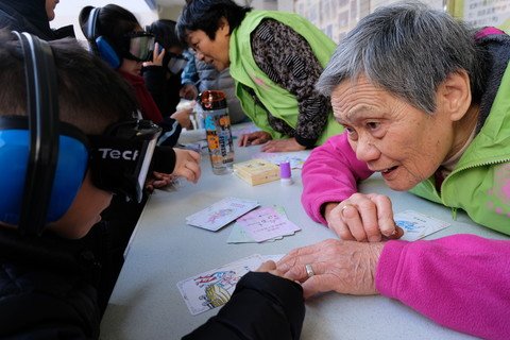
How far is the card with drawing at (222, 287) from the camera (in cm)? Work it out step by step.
Edge pixels: (178, 290), (266, 259)
Real size ≈ 18.2 cm
Apparent size = √((266 − 178)² + (290 − 259)²) = 93 px
Focal length ≈ 340 px
Depth = focal length × real size / apparent size = 340 × 18.2 / 93 = 66.5 cm
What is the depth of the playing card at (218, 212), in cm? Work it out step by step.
Edge pixels: (186, 222), (259, 205)
Real size ≈ 22.6 cm
Apparent size = √((259 − 186)² + (222 − 205)²) = 75 px
Depth = focal length × real size / apparent size = 340 × 22.6 / 75 = 102.5 cm
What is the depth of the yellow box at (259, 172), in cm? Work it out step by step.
Edge pixels: (237, 176), (279, 166)
Real size ≈ 16.2 cm
Apparent size = √((279 − 237)² + (176 − 166)²) = 43 px
Depth = focal length × real size / apparent size = 340 × 16.2 / 43 = 128.1 cm
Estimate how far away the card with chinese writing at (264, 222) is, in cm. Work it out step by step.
Edge pixels: (244, 242), (296, 225)
Real size ≈ 14.6 cm
Apparent size = √((296 − 244)² + (242 − 225)²) = 55 px
Depth = focal length × real size / apparent size = 340 × 14.6 / 55 = 90.3 cm
